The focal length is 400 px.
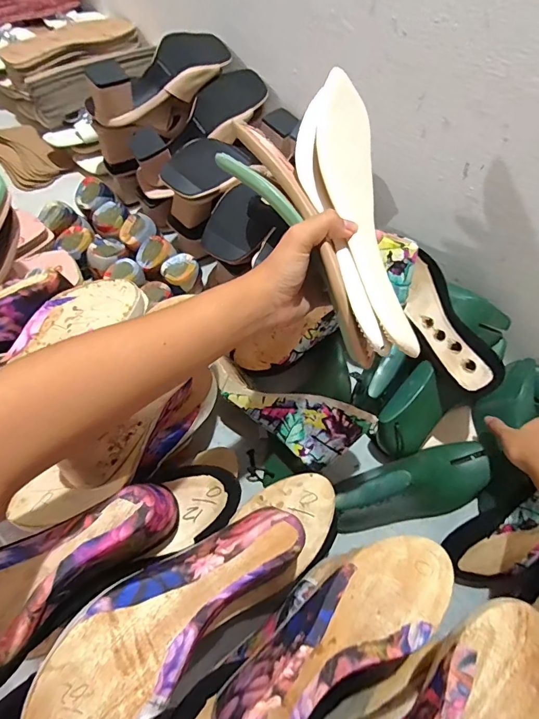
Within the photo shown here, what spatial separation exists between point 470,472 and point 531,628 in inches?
8.92

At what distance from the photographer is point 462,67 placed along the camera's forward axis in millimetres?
432

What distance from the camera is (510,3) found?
14.62 inches

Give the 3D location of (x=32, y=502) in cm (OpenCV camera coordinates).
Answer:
(-22.9, 13.8, 38.9)

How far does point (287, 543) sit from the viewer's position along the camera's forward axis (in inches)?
12.60

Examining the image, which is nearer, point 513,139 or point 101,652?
point 101,652

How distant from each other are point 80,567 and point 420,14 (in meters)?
0.625

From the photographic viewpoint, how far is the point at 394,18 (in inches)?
17.88

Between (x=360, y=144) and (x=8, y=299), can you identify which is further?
(x=8, y=299)

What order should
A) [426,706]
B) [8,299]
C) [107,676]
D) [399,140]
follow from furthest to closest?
[399,140]
[8,299]
[426,706]
[107,676]

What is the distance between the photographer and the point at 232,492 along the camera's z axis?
41.1 centimetres

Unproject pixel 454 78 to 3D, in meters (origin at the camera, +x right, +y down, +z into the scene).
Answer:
(0.204, -0.310, 0.445)

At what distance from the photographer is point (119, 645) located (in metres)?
0.272

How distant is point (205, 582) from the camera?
0.297m

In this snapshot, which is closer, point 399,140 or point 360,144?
point 360,144

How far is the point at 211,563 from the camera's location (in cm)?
30.4

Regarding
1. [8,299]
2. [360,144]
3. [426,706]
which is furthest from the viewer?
[8,299]

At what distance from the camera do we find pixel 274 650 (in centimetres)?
31.3

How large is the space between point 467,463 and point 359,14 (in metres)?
0.568

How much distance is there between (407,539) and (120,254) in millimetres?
552

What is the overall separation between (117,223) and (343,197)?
0.455 metres

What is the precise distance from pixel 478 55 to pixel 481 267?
25.6cm

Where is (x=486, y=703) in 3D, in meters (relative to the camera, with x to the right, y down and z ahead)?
(0.149, 0.237, 0.277)
